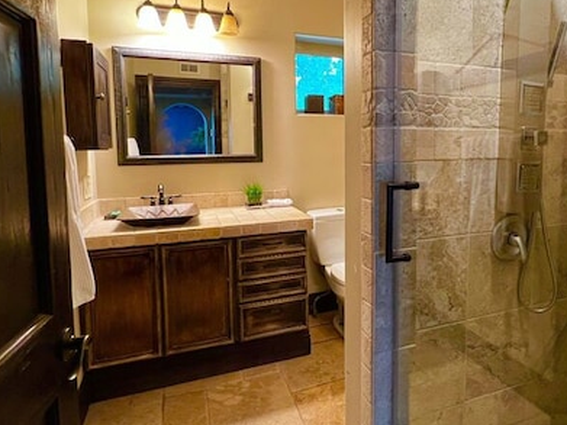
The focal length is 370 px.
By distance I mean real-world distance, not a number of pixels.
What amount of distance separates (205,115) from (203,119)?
1.3 inches

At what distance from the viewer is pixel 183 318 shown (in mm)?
2307

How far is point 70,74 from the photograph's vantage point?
6.42 feet

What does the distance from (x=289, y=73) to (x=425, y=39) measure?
5.88 ft

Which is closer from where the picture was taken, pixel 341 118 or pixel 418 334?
pixel 418 334

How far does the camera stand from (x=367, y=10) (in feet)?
3.46

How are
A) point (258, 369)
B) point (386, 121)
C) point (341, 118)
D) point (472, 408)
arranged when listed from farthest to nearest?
1. point (341, 118)
2. point (258, 369)
3. point (472, 408)
4. point (386, 121)

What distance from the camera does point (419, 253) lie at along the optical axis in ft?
4.06

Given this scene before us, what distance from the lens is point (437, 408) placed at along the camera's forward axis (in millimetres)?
1364

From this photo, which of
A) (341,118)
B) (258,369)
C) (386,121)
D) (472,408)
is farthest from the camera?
(341,118)

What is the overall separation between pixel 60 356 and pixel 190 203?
72.3 inches

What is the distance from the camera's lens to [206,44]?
2.62 meters

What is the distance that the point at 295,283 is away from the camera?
2.44 metres

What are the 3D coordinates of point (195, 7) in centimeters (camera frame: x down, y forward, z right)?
(-144, 253, -60)

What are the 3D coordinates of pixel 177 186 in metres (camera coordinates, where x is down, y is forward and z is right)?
(-0.21, 2.75, -0.73)

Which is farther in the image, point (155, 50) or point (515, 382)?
point (155, 50)

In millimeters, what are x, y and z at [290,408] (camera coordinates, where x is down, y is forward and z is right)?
(1022, 2073, 62)

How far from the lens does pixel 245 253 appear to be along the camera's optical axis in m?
2.34

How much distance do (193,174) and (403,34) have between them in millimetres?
1993

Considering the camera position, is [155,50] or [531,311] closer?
[531,311]

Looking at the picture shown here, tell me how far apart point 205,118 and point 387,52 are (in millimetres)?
1878

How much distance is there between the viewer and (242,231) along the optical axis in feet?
7.51

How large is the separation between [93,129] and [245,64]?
45.9 inches
